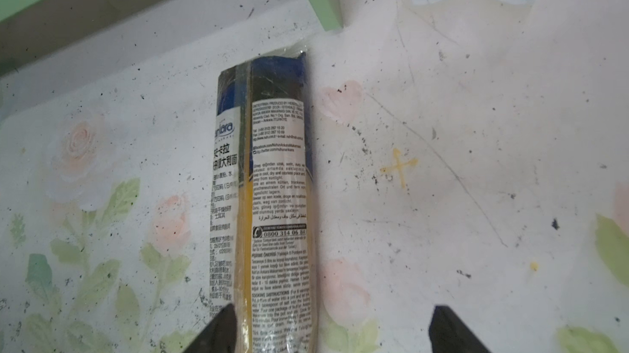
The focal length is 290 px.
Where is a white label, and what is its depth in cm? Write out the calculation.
Location: (281, 285)
Edge pixels: (251, 249), (307, 248)
Apparent size = √((307 − 251)² + (249 − 248)²) = 56 px
Physical size ≈ 3.5 cm
Distance = focal length × physical size / apparent size = 290 × 3.5 / 56 = 18.1 cm
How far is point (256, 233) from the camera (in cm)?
18.2
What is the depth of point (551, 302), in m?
0.162
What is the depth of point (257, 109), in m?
0.203
